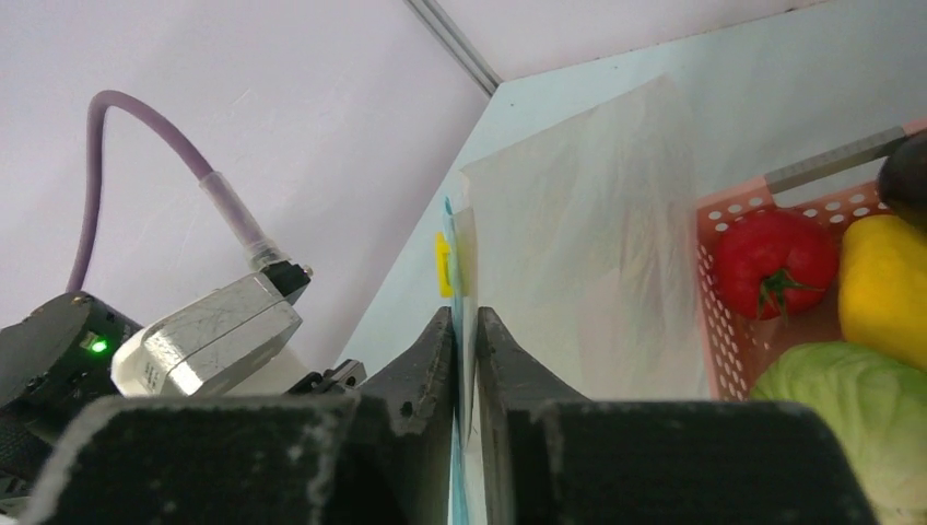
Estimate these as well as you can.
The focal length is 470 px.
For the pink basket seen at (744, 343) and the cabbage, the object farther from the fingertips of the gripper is the pink basket.
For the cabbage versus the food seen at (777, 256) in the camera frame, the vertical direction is down.
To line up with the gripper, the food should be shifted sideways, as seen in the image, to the left.
